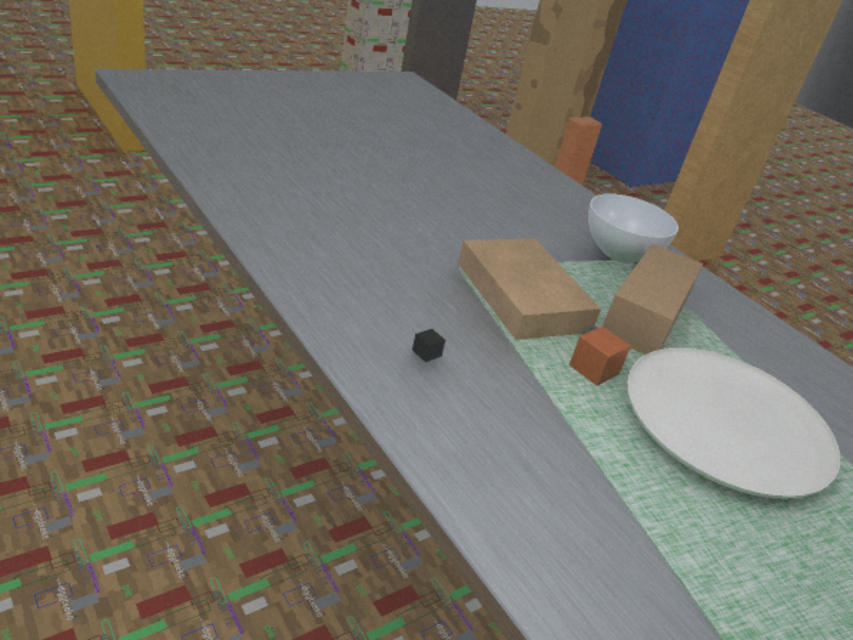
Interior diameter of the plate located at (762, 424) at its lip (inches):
9.9 inches
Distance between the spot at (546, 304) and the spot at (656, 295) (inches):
6.0 inches
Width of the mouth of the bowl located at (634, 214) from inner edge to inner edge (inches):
5.5 inches
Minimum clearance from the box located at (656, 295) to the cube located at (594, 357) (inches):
2.1 inches
